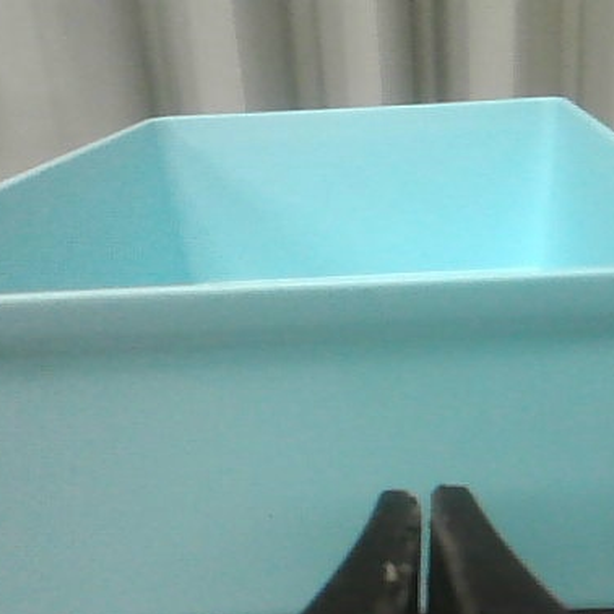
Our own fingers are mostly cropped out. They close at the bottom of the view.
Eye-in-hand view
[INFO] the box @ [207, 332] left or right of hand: left
